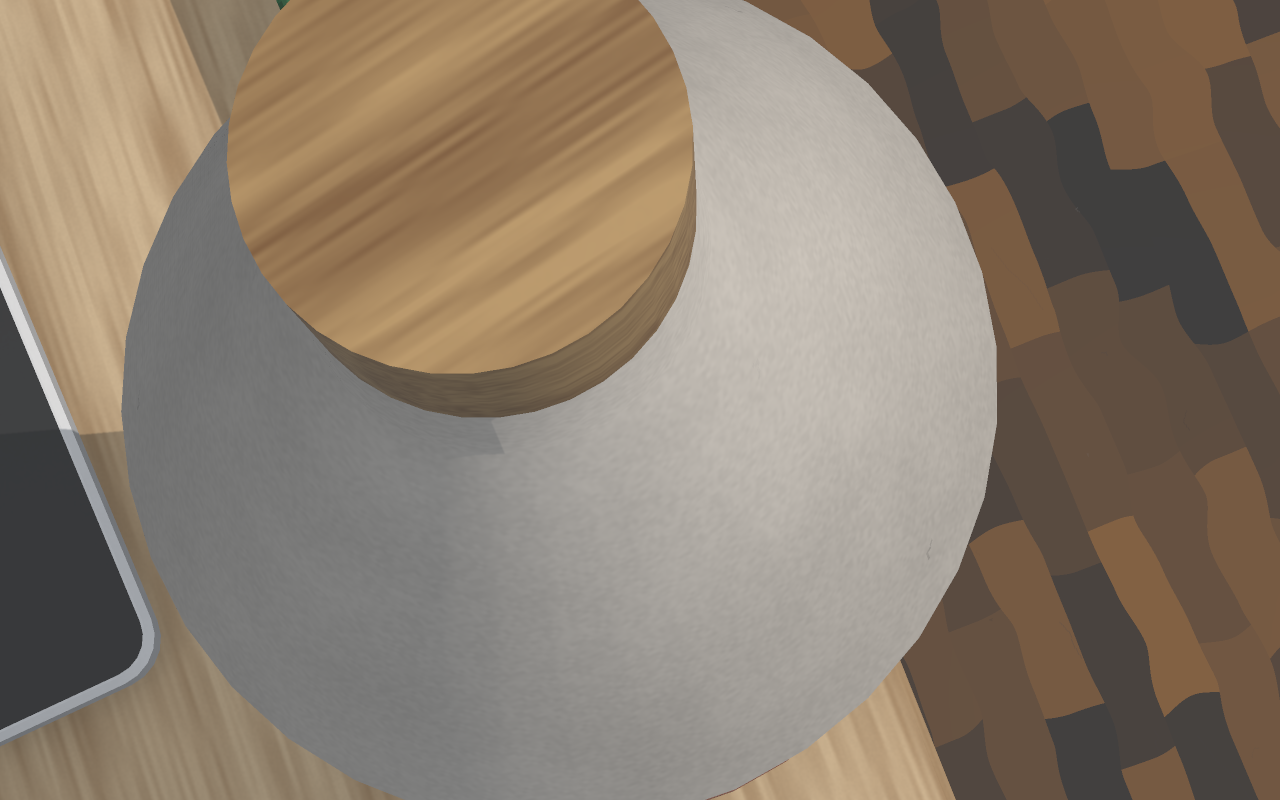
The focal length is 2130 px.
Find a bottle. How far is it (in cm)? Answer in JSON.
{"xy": [557, 394], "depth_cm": 14.6}
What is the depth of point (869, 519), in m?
0.191
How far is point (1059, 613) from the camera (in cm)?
115.3
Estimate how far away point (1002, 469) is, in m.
1.168
